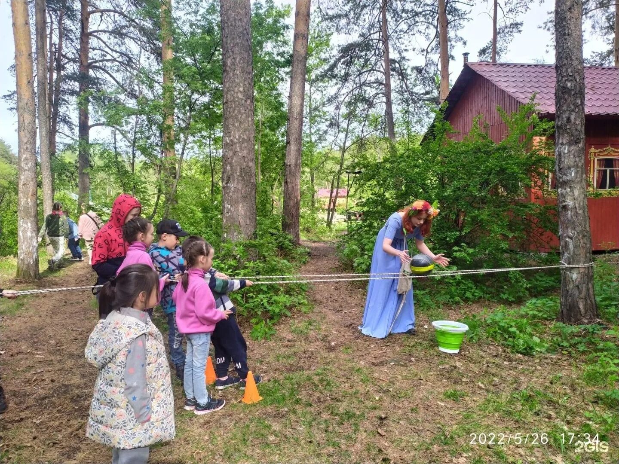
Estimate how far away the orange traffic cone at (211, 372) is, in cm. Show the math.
Edges: (209, 356), (211, 384)
Actual size ≈ 30.3 cm
Size in the image = √((211 − 209)² + (384 − 356)²) = 28 px
Focal length ≈ 380 px
Distance from the camera = focal length × actual size ÷ size in the image = 380 × 30.3 ÷ 28 = 411.2 cm
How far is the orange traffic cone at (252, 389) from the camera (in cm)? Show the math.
Edges: (250, 371), (245, 403)
Actual size ≈ 30.7 cm
Size in the image = √((250 − 245)² + (403 − 371)²) = 32 px
Distance from the camera = focal length × actual size ÷ size in the image = 380 × 30.7 ÷ 32 = 364.6 cm
